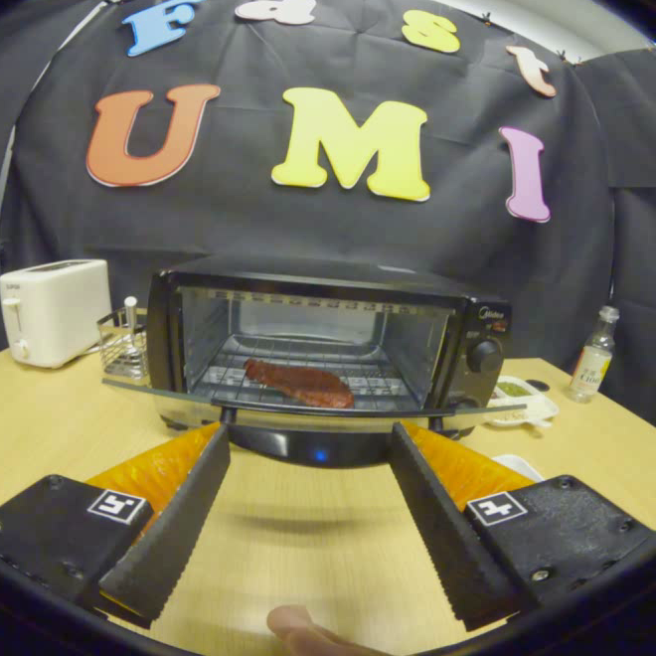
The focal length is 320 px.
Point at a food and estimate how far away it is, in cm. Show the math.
Position in the image: (300, 382)
Endpoints: (245, 375), (352, 393)
Size in pixels = sqrt((352 - 245)**2 + (393 - 375)**2) = 109 px
Actual size ~ 12.2 cm
Depth = focal length * actual size / size in pixels = 320 * 12.2 / 109 = 35.8 cm
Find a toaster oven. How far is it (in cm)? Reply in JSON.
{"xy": [326, 350], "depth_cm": 47.4}
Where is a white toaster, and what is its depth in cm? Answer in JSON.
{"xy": [55, 311], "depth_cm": 37.1}
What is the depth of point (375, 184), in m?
0.642
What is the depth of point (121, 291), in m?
0.611
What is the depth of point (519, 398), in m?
0.420
